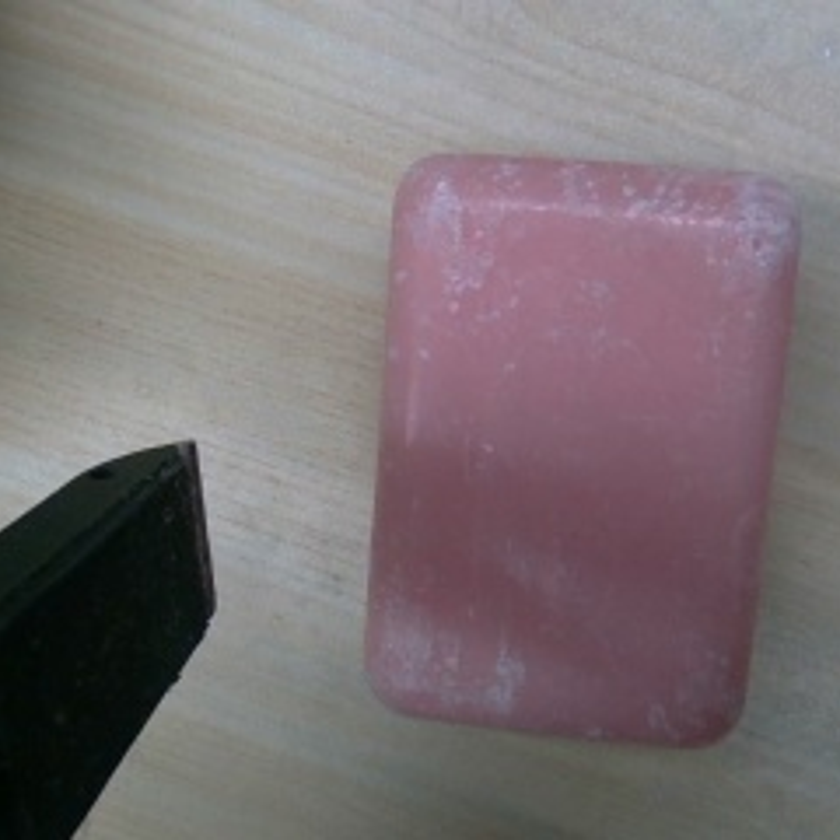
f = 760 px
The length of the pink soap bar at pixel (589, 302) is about 7.4 cm.
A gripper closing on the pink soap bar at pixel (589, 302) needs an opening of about 5.0 cm.
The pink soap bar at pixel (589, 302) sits 9.5 cm from the camera.
